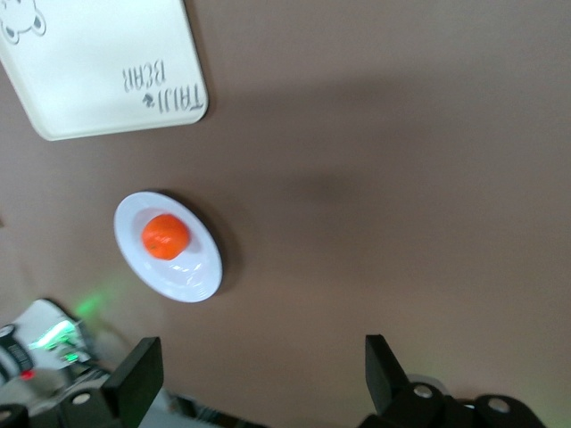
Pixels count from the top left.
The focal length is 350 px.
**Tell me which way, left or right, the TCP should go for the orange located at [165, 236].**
From what I can see, left.

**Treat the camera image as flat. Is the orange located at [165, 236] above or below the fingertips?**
In the camera image, the orange located at [165, 236] is above the fingertips.

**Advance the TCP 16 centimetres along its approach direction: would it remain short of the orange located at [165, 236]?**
yes

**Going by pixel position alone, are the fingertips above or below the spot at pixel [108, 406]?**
In the photo, the fingertips are above the spot at pixel [108, 406].

